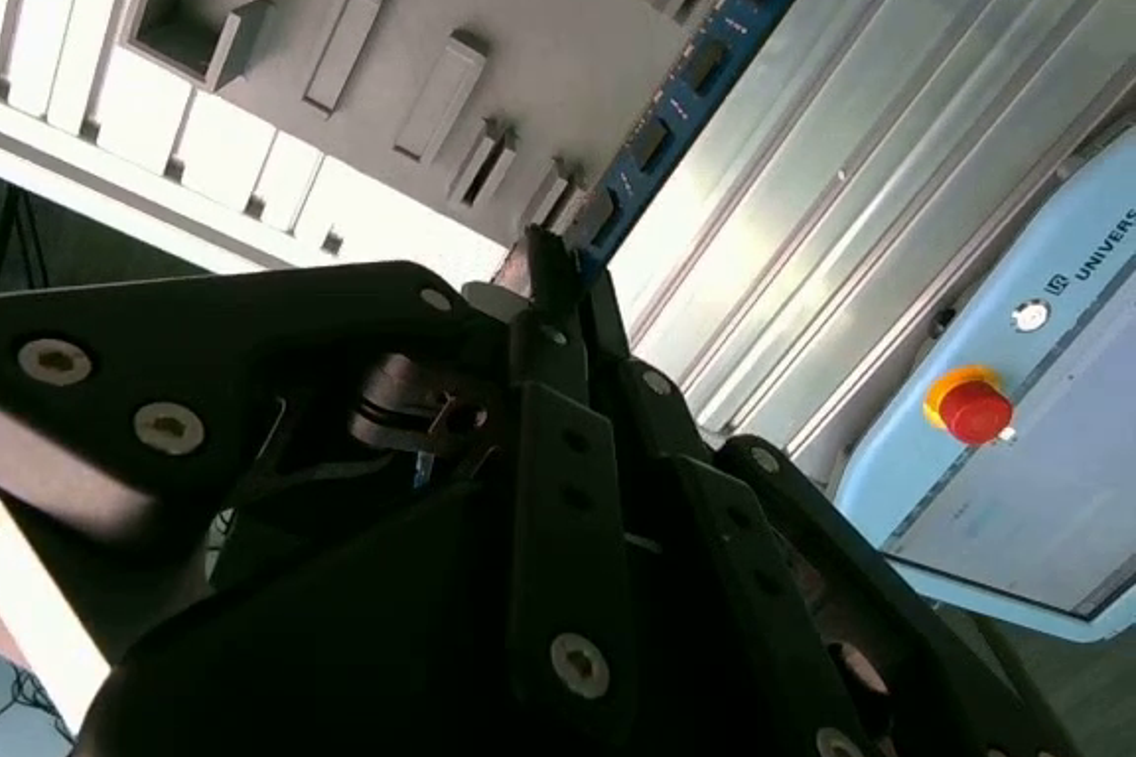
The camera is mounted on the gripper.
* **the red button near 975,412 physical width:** 1.2 in.
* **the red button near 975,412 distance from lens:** 14.3 in.
